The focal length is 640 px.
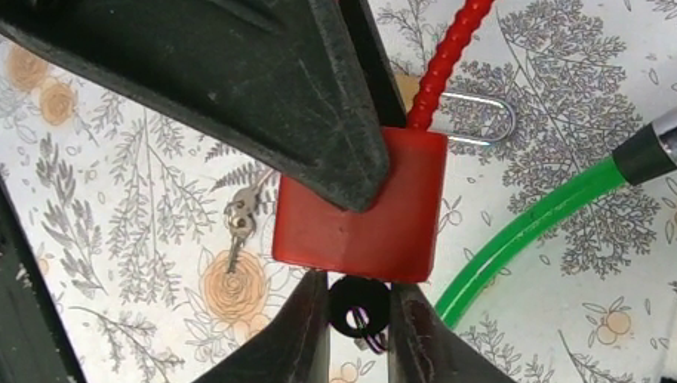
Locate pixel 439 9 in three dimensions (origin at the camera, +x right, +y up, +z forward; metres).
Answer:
(0.051, 0.091, 0.322)

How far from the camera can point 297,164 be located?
123 mm

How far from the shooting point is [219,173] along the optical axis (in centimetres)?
35.9

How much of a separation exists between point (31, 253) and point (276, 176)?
0.601 feet

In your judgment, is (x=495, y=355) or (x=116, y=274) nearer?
(x=495, y=355)

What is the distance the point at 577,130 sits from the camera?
0.288 m

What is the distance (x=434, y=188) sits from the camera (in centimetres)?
12.9

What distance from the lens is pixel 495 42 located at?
0.308 metres

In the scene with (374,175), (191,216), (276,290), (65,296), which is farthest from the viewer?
(65,296)

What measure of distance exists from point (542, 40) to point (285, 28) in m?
0.214

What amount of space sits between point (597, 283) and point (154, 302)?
23.6 centimetres

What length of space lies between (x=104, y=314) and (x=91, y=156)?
0.097 m

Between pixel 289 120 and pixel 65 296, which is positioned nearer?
pixel 289 120

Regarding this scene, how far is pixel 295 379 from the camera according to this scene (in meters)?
0.085

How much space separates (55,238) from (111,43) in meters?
0.308

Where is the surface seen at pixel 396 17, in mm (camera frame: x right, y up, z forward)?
(30, 90, 330)

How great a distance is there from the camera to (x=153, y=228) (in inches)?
14.65

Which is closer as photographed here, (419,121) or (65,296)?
(419,121)

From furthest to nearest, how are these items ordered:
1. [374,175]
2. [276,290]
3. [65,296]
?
[65,296], [276,290], [374,175]

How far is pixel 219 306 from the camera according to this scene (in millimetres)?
349

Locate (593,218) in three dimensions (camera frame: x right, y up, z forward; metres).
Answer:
(0.114, -0.012, 0.281)

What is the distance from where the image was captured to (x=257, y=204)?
1.140ft

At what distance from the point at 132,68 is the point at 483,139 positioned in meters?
0.206
